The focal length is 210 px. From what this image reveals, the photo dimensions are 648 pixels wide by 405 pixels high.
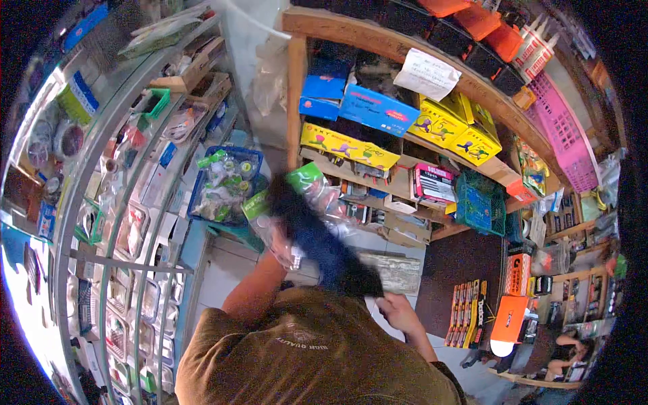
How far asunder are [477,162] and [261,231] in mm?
656

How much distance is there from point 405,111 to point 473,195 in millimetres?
590

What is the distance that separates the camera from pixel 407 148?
845 mm

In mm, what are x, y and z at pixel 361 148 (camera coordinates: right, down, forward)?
(140, -180, 617)

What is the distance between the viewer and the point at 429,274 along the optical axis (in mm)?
1194

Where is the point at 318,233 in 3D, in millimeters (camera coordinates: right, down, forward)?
(5, 51, 380)

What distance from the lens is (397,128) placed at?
486mm

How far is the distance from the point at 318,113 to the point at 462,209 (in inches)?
26.55

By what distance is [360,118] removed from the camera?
19.74 inches

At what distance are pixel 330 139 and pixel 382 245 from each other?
937mm

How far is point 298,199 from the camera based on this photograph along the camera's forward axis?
0.385m

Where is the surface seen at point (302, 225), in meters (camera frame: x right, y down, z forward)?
(-0.024, 0.036, 0.379)

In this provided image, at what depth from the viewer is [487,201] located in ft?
2.363

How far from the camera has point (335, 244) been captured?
1.248ft

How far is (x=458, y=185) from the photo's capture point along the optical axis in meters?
0.720

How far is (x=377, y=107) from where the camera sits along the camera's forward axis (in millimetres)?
441
